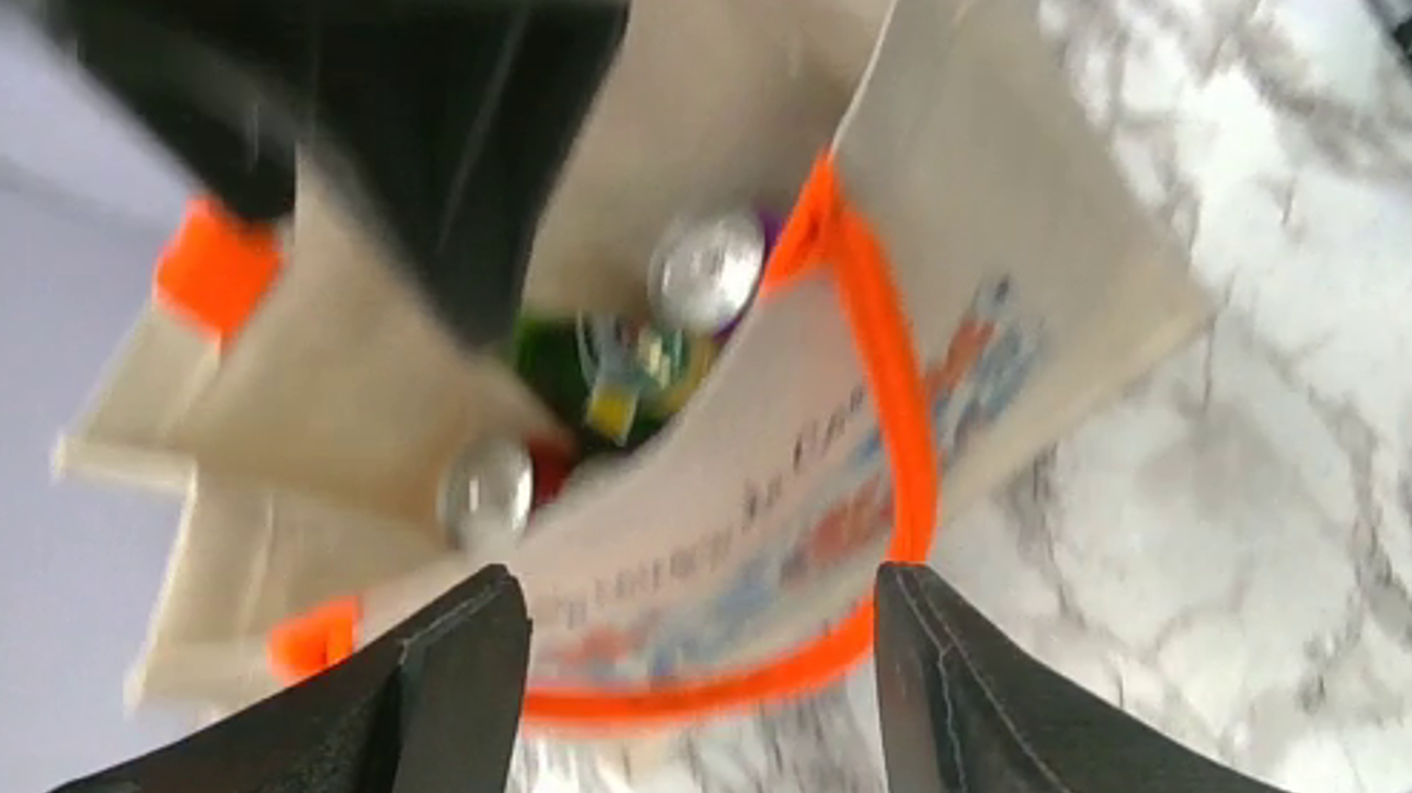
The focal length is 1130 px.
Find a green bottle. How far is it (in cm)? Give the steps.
Location: (611, 376)
Edges: (590, 445), (620, 320)
Apparent size = √((620 − 590)² + (445 − 320)²) = 129 px
True size ≈ 5.4 cm
Distance from the camera = focal length × true size / apparent size = 1130 × 5.4 / 129 = 47.3 cm
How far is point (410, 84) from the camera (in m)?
0.18
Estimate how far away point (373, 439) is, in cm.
48.1
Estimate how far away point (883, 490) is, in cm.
40.5
